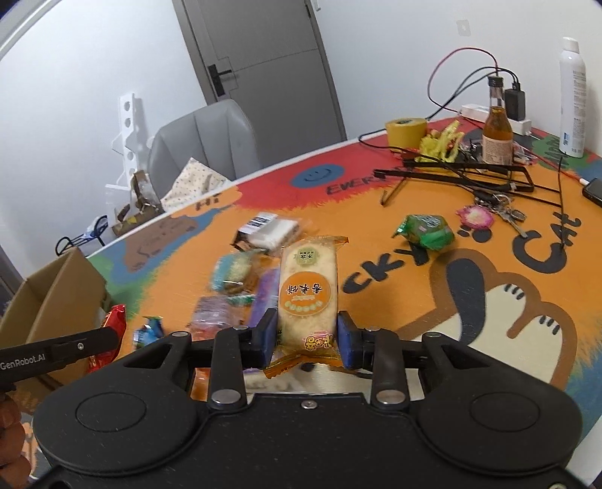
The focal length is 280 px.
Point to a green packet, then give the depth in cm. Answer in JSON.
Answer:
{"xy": [427, 229], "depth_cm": 24.2}

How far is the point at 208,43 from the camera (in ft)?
4.599

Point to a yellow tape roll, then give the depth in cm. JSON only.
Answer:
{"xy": [406, 129], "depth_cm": 44.1}

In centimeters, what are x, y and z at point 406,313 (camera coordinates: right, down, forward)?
(8.0, 5.3, 21.8)

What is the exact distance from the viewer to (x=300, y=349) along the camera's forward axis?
12.4 cm

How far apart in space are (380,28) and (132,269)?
1.264 m

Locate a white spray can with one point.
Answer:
(572,98)

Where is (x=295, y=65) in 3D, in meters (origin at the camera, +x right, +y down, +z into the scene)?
(-0.095, -1.255, 1.640)

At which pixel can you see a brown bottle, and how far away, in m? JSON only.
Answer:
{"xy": [497, 131], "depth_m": 0.319}

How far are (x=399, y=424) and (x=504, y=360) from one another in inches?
6.72

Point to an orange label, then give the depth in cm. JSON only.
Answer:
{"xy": [307, 289], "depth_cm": 14.1}

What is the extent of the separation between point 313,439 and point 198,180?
3.594ft

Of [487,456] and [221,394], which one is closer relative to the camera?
[487,456]

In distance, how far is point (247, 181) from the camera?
1.814ft

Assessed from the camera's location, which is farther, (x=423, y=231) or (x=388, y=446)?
(x=423, y=231)

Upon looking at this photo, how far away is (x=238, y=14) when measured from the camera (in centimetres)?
133.2

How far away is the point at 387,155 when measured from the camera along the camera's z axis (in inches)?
18.86

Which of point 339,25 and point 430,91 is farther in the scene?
point 339,25

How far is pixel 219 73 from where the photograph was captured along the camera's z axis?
5.055 feet

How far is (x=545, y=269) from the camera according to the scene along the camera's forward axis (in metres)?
0.199

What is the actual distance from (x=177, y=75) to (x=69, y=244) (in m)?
1.646

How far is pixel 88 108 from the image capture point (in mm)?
1348
